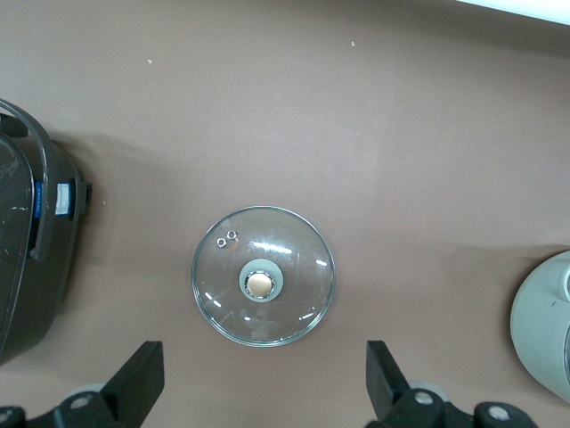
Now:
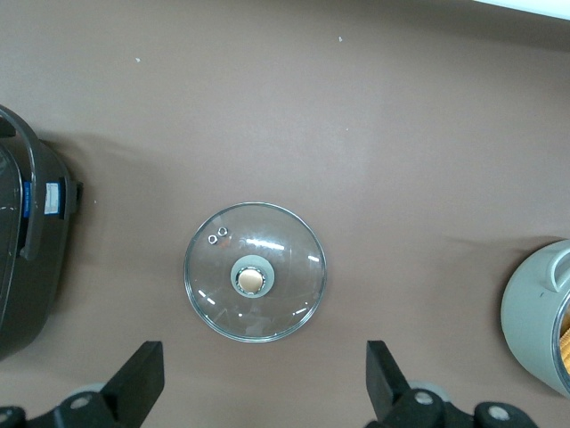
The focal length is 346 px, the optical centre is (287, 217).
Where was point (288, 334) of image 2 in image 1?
[294, 340]
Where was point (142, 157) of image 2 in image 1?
[151, 158]
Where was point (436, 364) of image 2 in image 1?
[444, 371]
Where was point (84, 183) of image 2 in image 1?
[93, 184]
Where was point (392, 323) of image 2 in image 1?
[400, 329]
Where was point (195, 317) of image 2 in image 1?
[201, 320]
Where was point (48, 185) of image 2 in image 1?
[59, 185]
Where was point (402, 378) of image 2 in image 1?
on the gripper
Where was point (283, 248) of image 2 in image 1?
[292, 252]
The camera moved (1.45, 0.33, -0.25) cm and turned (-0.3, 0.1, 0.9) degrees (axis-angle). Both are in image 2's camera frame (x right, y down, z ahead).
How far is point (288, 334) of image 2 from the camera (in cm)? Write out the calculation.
Match in image 1: (294, 340)
Lens distortion: small
With the camera's turn undone = (294, 340) rotated by (0.3, -0.1, -0.9) degrees = (295, 338)
Shift in x = 295 - 288 = 7 px, too small to triangulate
Depth by eye ~ 58.9 cm
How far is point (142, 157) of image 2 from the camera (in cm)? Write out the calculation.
Match in image 1: (151, 158)
Lens distortion: small
With the camera's turn undone = (151, 158) rotated by (0.3, -0.1, -0.9) degrees = (149, 158)
Shift in x = 149 - 142 = 7 px, too small to triangulate
Depth by eye ~ 58.0 cm
